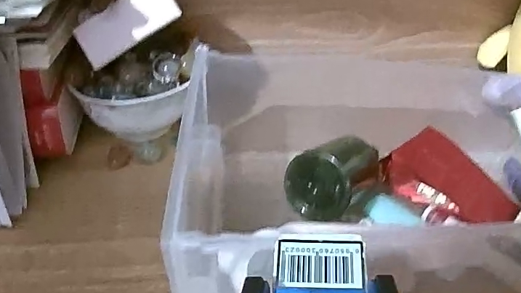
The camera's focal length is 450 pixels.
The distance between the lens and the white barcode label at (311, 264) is 0.129 m.
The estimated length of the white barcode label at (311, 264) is 0.025 m.
